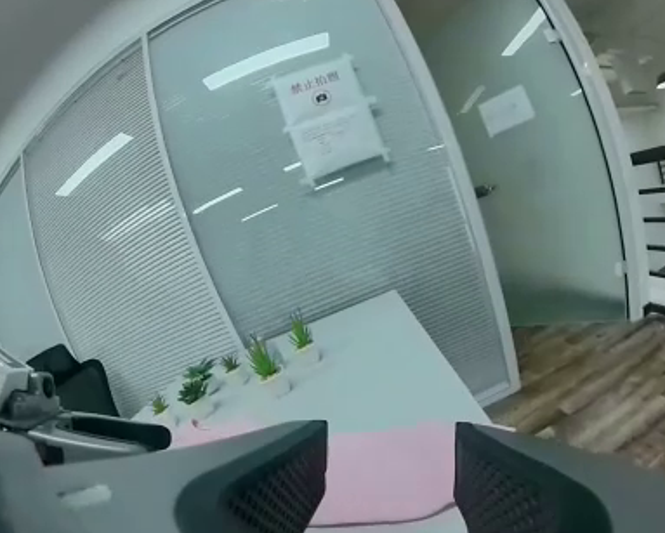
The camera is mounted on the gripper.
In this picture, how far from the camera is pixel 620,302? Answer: ~95.9cm.
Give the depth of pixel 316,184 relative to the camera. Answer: ~102.5cm.
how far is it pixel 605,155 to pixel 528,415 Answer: ~141.3cm.
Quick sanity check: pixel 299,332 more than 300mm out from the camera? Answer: Yes.
